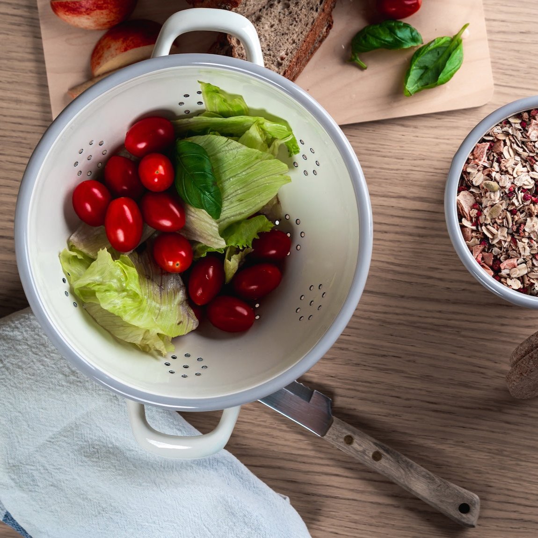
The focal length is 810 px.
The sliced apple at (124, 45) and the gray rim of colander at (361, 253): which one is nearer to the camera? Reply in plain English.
For the sliced apple at (124, 45) versus the gray rim of colander at (361, 253), closer to the camera is the gray rim of colander.
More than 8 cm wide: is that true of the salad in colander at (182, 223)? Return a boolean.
True
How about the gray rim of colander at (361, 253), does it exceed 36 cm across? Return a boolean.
False
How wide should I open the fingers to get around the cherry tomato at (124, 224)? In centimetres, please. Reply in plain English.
The estimated width of the cherry tomato at (124, 224) is 2.5 cm.
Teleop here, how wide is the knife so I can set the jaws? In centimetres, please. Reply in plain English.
The span of the knife from edge to edge is 2.1 cm.
